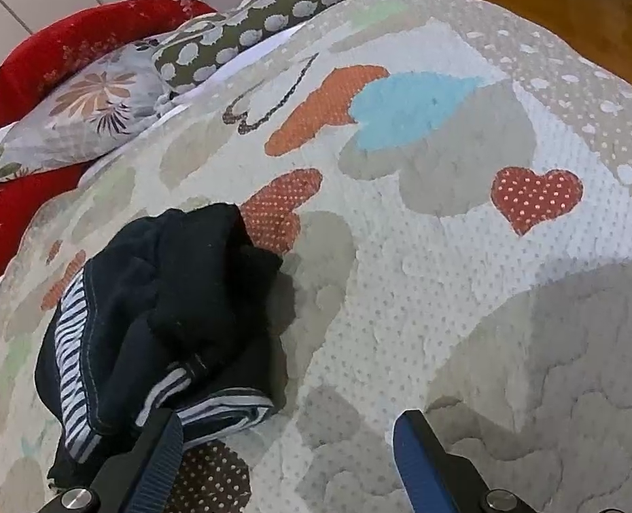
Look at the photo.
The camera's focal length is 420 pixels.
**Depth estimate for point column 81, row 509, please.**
Point column 81, row 509 sits about 6.2 cm away.

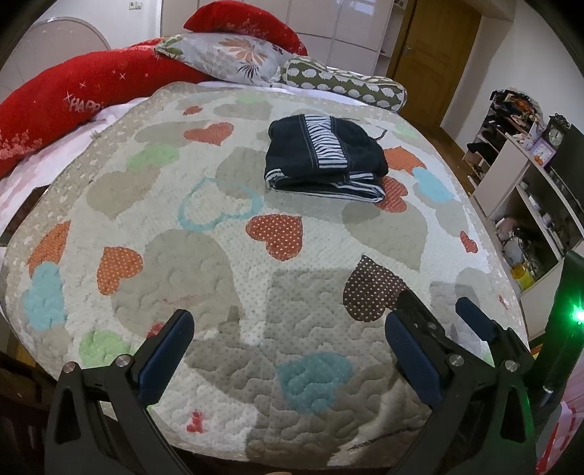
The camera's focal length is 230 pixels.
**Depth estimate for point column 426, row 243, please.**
Point column 426, row 243 sits about 26.4 cm away.

